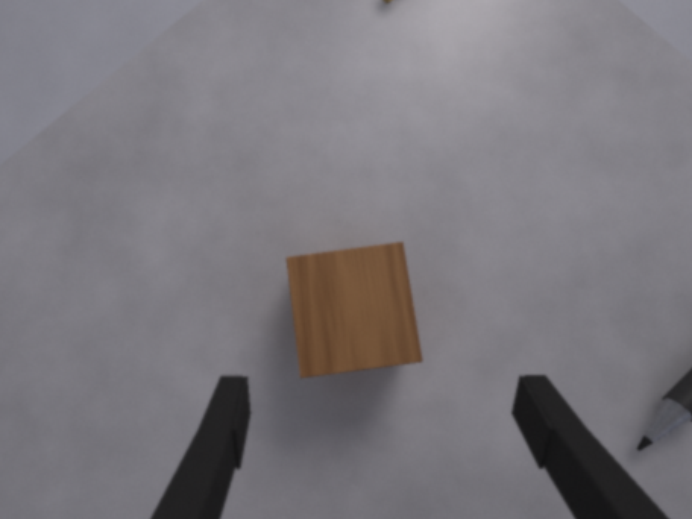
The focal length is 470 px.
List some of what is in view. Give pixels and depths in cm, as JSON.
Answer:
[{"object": "cube", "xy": [352, 310], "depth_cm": 20.3}]

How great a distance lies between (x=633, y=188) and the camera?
0.269 m

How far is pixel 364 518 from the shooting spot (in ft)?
0.786

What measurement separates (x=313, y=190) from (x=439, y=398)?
0.130 meters

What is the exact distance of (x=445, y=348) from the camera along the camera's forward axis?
253mm

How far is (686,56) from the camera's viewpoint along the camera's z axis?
0.282 meters

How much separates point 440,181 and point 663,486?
0.189 metres

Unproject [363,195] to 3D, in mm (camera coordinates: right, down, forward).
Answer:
(9, -36, 264)

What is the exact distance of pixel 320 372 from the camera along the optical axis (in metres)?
0.199

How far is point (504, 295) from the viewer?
258 millimetres

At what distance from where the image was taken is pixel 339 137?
0.269 meters

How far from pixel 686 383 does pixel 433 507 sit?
5.46 inches

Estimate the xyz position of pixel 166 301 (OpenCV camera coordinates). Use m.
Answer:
(-0.098, 0.023, 0.252)

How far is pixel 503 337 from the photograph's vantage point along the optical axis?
25.5cm
